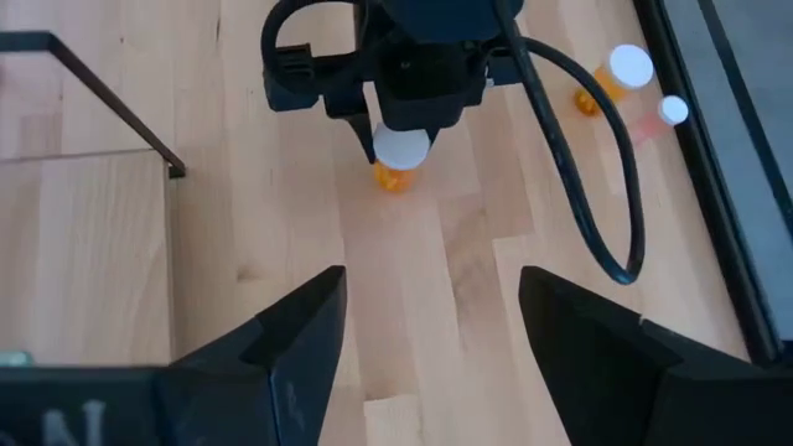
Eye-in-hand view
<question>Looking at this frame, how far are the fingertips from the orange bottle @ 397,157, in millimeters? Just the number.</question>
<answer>222</answer>
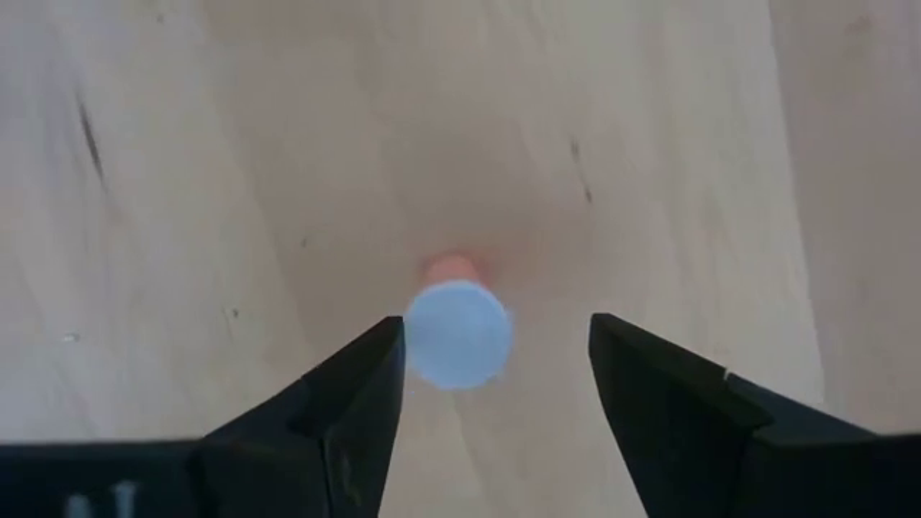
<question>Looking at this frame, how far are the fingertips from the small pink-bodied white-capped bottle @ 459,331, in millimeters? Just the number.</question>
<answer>16</answer>
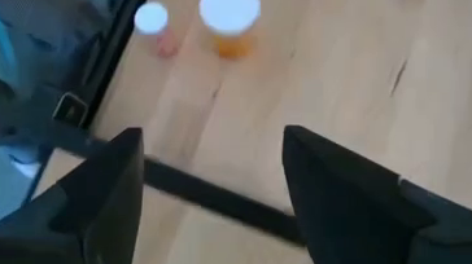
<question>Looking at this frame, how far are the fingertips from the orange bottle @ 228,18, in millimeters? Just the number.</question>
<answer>214</answer>
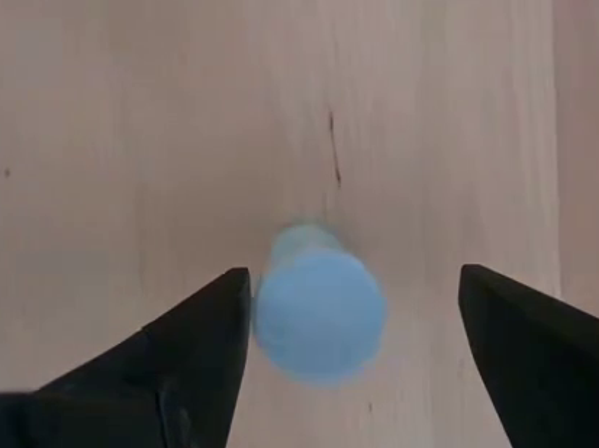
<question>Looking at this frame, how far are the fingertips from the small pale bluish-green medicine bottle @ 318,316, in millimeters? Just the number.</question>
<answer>18</answer>
